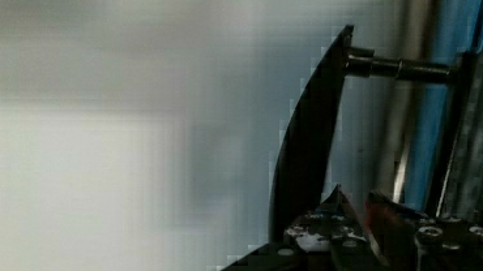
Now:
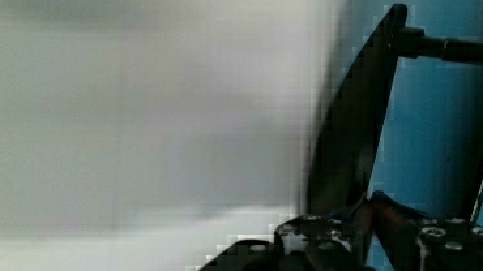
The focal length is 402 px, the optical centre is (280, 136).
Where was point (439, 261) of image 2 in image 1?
on the gripper
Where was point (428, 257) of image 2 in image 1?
on the gripper
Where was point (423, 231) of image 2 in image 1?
on the gripper
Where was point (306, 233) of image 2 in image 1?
on the gripper
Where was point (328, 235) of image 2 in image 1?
on the gripper
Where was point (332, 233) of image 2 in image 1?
on the gripper
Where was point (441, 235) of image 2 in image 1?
on the gripper
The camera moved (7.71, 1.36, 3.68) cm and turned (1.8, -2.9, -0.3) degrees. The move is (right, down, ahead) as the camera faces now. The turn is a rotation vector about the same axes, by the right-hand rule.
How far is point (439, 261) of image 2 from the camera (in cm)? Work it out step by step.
In image 1: it moves with the camera, so can't triangulate
Depth by eye ≈ 11.4 cm
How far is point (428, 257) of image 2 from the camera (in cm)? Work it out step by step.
In image 1: it moves with the camera, so can't triangulate
Depth by eye ≈ 12.2 cm
